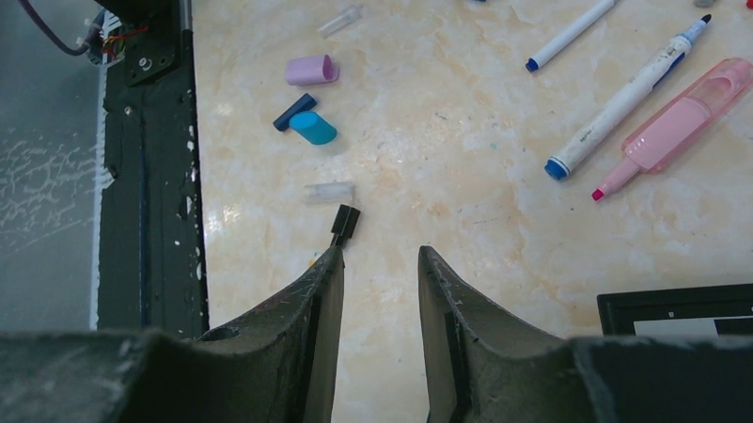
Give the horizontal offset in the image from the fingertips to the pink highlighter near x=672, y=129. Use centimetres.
Right 17.0 cm
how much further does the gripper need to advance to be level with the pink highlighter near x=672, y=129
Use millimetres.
Roughly 105 mm
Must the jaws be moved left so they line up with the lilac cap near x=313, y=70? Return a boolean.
True
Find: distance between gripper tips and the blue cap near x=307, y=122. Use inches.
Roughly 7.5 in
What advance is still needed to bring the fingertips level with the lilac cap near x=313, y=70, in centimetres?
Roughly 22.2 cm
